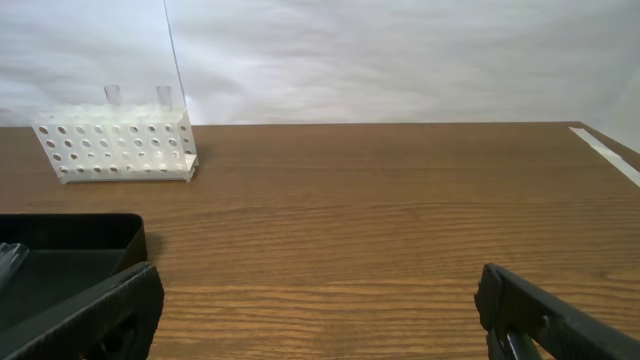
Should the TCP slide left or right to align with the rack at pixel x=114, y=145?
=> That's left.
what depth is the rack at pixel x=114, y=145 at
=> Close to 42.4 cm.
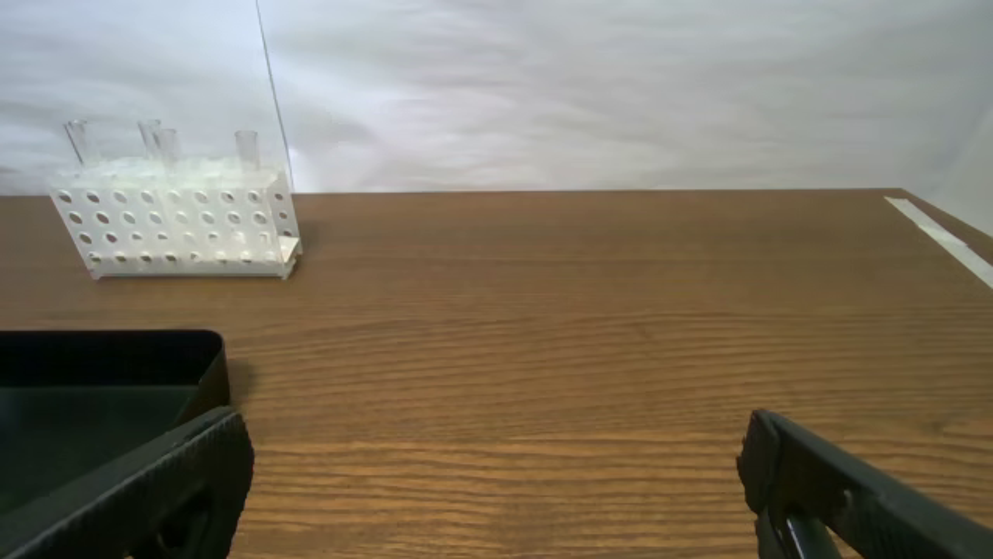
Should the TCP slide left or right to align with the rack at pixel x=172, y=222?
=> That's left.
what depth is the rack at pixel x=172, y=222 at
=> Close to 42.3 cm.
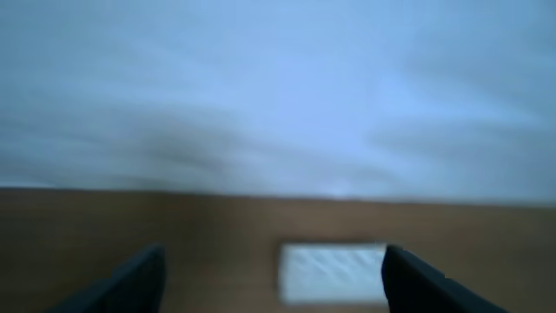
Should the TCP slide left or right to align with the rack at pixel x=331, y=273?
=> That's right.
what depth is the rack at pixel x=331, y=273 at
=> Close to 38.3 cm.
